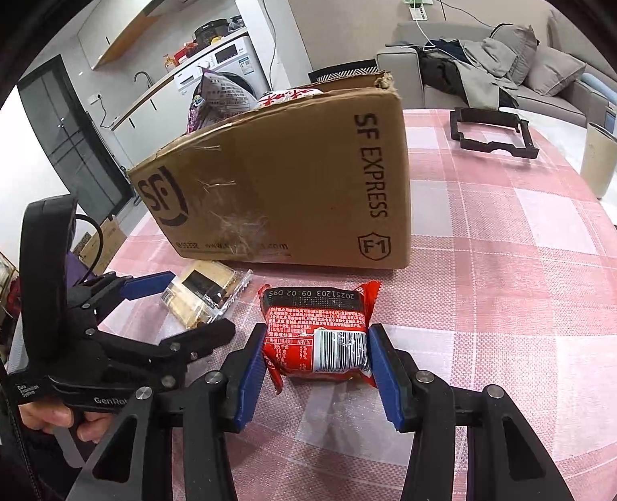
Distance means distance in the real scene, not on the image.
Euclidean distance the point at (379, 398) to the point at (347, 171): 11.9 cm
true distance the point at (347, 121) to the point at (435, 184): 16.9 cm
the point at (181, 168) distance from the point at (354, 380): 16.7 cm
